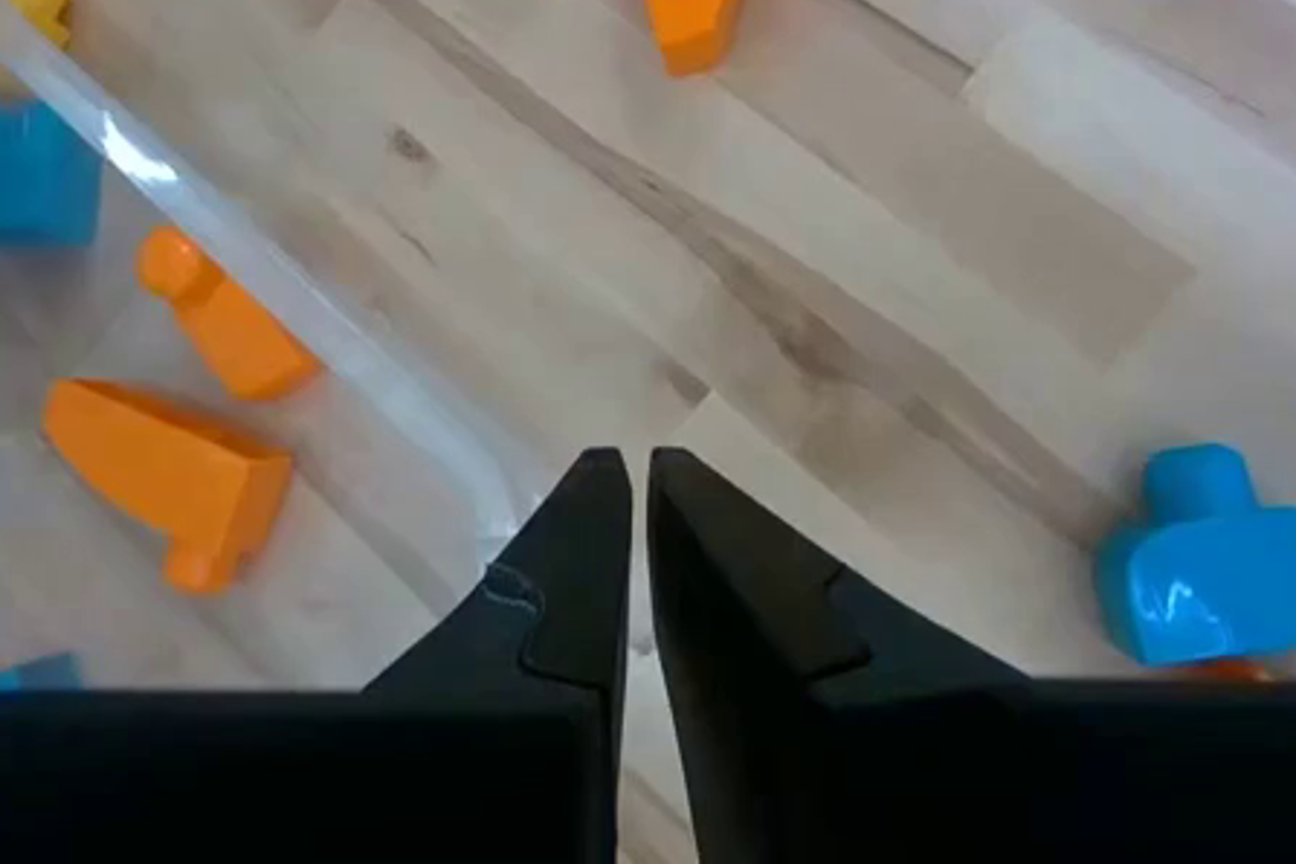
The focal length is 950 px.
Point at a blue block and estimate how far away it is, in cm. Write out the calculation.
Position in the image: (1236, 578)
Edge pixels: (1223, 448), (1249, 652)
Size in pixels = sqrt((1249 - 1223)^2 + (652 - 448)^2) = 206 px
Physical size ≈ 5.8 cm
Depth = focal length * physical size / size in pixels = 950 * 5.8 / 206 = 26.7 cm
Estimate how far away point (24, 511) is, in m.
0.41
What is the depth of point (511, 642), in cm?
6.3
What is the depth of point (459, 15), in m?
0.38
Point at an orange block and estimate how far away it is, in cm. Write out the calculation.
Position in the image: (198, 482)
Edge pixels: (46, 428), (266, 538)
Size in pixels = sqrt((266 - 46)^2 + (538 - 428)^2) = 246 px
Physical size ≈ 9.6 cm
Depth = focal length * physical size / size in pixels = 950 * 9.6 / 246 = 37.1 cm
